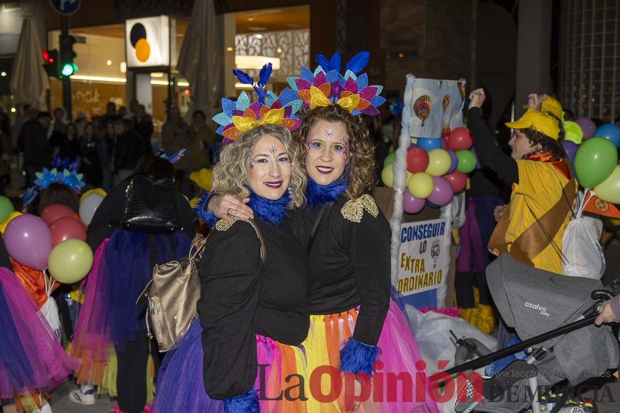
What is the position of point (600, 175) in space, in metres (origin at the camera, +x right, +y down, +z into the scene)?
(1.85, -0.20, 4.16)

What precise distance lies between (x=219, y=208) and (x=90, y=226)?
94.7 inches

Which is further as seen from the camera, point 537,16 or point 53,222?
point 537,16

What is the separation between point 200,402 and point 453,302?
406 cm

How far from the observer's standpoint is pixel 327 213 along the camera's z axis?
2.86 m

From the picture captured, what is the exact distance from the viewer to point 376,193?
564cm

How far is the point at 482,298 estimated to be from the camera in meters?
6.60

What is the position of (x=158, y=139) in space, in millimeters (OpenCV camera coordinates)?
(-3746, -1658, 16188)

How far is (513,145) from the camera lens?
4527 millimetres

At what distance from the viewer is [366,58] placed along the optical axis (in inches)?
124

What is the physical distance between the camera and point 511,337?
14.3ft

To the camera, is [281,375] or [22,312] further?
[22,312]

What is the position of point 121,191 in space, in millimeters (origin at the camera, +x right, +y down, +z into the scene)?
(-1343, -109, 4656)

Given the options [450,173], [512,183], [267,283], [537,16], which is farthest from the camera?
[537,16]

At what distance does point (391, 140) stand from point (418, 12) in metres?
6.13

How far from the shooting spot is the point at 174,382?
9.19 feet

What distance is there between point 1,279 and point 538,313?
3.04 m

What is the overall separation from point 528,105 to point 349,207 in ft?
8.48

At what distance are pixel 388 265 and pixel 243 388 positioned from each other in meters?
0.81

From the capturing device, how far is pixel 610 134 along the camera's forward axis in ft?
17.2

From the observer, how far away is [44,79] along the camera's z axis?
55.9 feet

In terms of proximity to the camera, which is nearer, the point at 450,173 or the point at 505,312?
the point at 505,312

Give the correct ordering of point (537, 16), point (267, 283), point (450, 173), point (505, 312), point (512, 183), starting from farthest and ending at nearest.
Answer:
point (537, 16)
point (450, 173)
point (512, 183)
point (505, 312)
point (267, 283)
